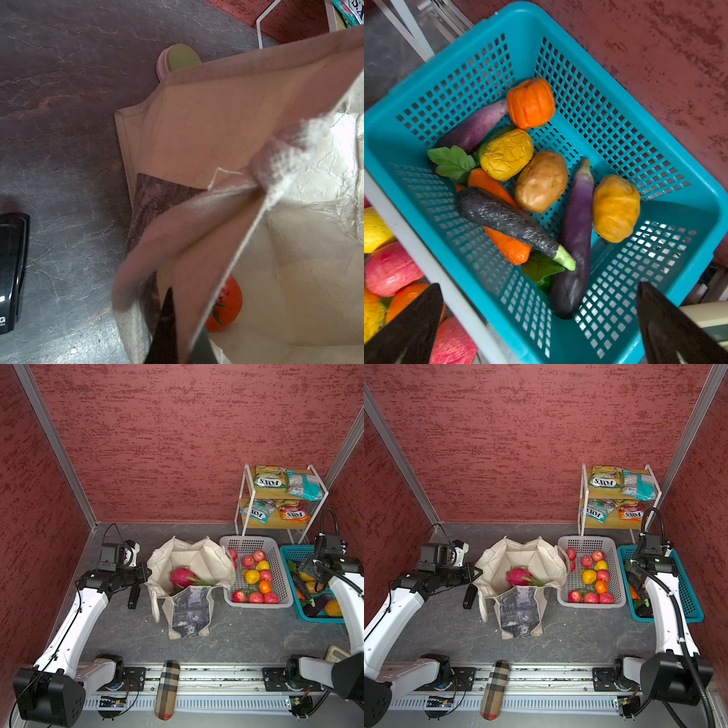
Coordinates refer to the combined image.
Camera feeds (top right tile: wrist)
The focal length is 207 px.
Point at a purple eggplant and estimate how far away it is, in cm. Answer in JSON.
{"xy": [576, 229], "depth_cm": 26.8}
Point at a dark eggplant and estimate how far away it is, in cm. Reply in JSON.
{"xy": [512, 226], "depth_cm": 24.4}
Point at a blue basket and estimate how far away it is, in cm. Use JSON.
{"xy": [611, 127], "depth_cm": 28.0}
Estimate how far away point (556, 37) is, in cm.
25.9
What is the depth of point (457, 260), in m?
0.196
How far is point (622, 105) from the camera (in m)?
0.248
